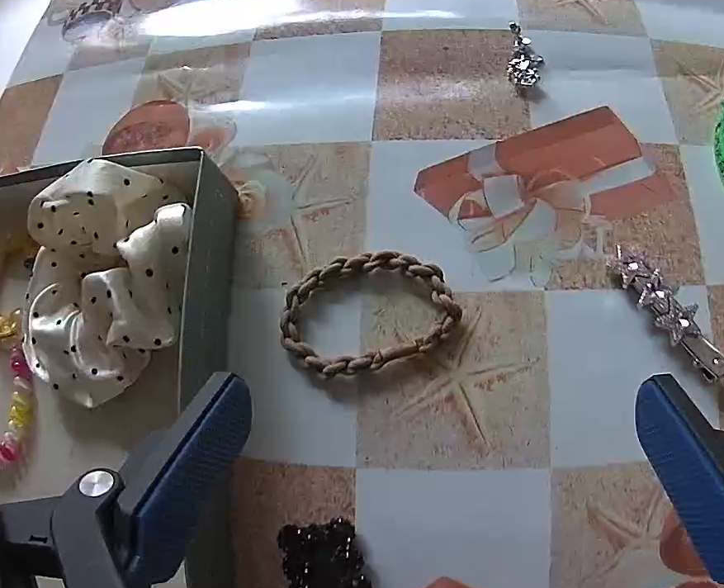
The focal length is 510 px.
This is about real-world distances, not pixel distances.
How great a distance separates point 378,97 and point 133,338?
0.141 metres

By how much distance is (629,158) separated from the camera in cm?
18.4

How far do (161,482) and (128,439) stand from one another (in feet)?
0.396

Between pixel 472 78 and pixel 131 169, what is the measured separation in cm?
14.8

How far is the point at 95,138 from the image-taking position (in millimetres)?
236

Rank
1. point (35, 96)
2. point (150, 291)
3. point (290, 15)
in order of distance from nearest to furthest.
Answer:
point (150, 291)
point (290, 15)
point (35, 96)

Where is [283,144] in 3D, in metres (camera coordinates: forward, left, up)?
(0.213, 0.035, 0.063)

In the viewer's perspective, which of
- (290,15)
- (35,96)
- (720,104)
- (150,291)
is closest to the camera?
(150,291)

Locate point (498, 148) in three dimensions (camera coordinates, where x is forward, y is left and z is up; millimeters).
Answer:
(195, -55, 59)

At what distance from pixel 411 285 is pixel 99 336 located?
0.388ft

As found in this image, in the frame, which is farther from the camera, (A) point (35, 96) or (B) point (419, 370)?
(A) point (35, 96)

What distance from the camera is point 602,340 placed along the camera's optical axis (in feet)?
0.552

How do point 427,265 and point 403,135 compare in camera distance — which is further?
point 403,135

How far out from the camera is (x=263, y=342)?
0.191m

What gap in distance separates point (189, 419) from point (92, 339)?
100mm

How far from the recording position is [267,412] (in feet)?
0.601

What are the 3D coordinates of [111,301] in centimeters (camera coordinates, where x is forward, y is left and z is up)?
(16.0, 8.6, -0.4)

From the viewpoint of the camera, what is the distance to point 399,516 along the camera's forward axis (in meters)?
0.165

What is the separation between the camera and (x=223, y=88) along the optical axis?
228 mm

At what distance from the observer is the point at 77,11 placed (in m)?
0.274

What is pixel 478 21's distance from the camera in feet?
0.703

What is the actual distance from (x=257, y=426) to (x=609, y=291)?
139mm
